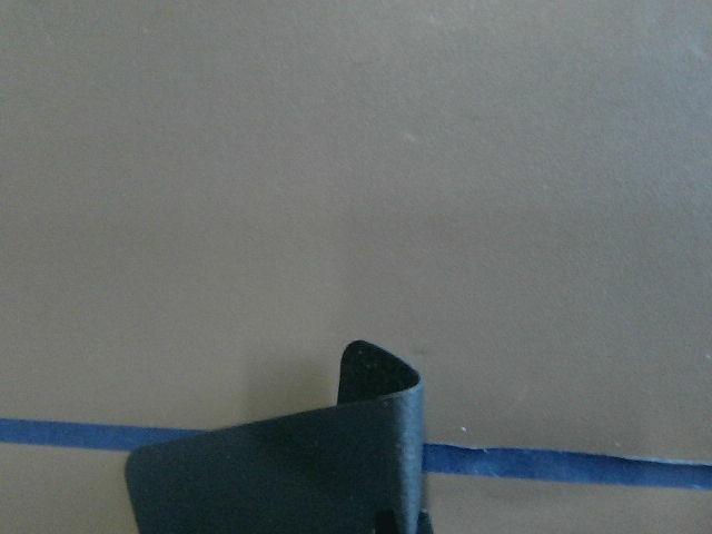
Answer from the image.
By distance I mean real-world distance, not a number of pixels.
The distance of the point at column 304, row 323 from the point at column 155, row 49 is about 12.0 centimetres.
The camera sees the point at column 253, row 276 at a depth of 18.9 centimetres.
Along the camera's viewing axis, the point at column 98, row 264 is 20.2 centimetres out.
Of the point at column 61, row 224 and the point at column 441, row 318, the camera is closer to the point at column 441, row 318.
From the viewpoint of this photo, the point at column 264, row 377 is 18.8 centimetres away.
